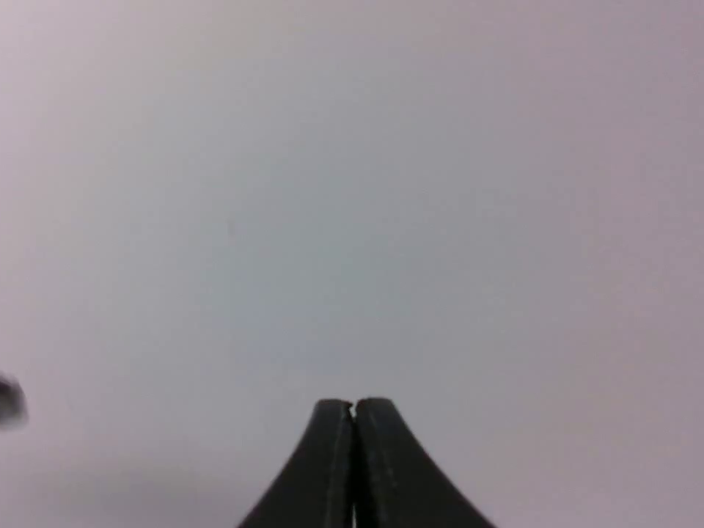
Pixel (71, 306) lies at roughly 61.7 centimeters from the camera.
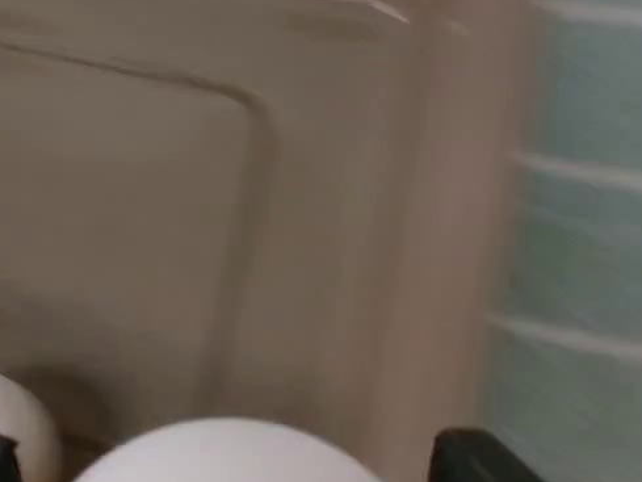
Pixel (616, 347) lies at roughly 29.4 centimeters from the camera.
